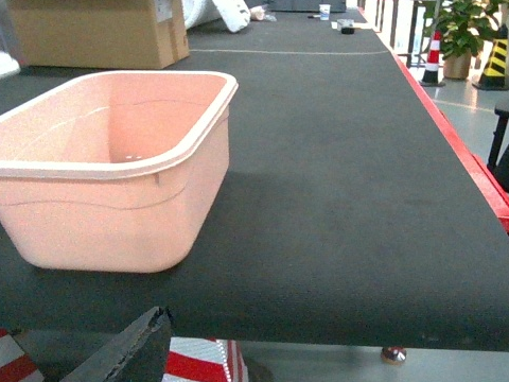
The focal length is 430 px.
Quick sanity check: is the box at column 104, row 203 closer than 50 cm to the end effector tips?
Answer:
Yep
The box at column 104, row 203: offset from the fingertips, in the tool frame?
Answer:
Left by 19.9 cm / down by 11.4 cm / forward by 27.4 cm
